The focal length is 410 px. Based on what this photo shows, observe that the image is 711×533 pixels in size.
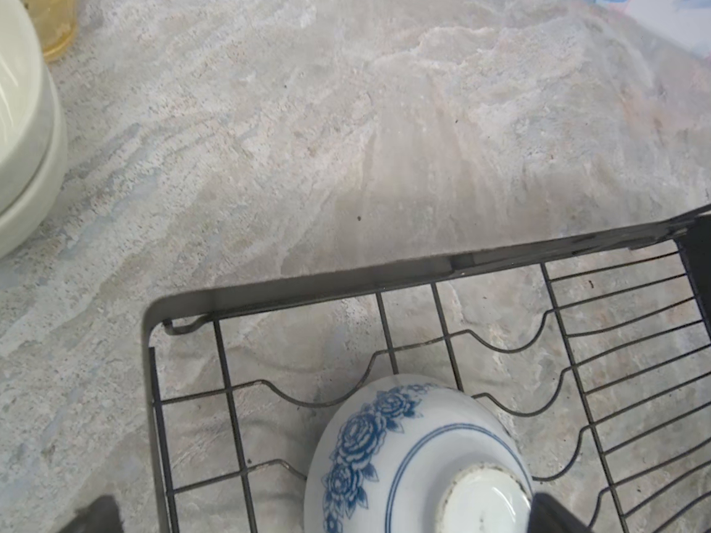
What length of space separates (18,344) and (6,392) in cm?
2.0

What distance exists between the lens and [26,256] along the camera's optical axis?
19.1cm

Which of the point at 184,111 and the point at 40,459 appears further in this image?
the point at 184,111

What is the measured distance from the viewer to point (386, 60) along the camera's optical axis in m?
0.315

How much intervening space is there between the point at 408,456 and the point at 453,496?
20 mm

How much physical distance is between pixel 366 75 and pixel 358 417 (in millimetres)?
227

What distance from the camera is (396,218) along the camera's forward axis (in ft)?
0.925

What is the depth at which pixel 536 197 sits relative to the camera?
339 mm

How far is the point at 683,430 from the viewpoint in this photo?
0.336 m

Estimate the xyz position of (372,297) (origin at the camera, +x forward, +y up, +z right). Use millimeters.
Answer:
(260, -18, 9)

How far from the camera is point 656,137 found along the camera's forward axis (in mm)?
424

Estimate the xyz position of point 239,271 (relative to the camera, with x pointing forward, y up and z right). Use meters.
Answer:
(0.231, -0.003, -0.067)

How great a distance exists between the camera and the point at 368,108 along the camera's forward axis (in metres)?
0.296

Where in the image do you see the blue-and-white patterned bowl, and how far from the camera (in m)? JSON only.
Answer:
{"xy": [415, 509], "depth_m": 0.150}

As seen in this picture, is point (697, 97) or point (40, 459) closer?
point (40, 459)

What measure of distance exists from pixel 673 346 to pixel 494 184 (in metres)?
0.196

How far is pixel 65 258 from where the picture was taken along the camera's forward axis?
19.8 centimetres

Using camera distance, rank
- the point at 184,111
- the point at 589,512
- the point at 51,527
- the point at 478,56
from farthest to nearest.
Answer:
the point at 478,56, the point at 589,512, the point at 184,111, the point at 51,527
